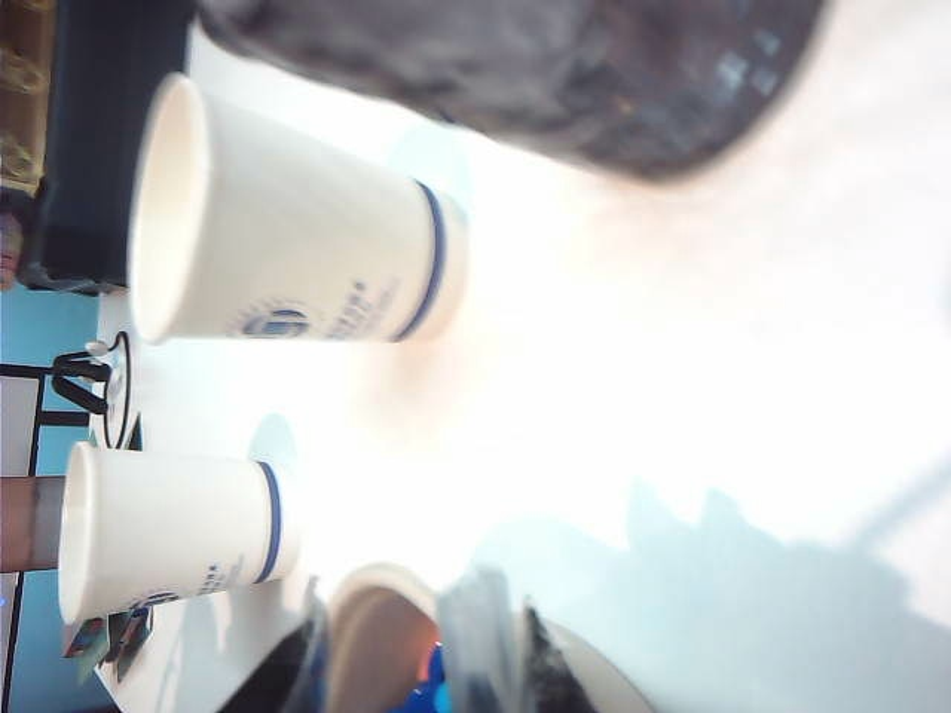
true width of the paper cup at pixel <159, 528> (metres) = 0.058
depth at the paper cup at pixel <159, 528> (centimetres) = 26.2
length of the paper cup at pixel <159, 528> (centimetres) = 10.5
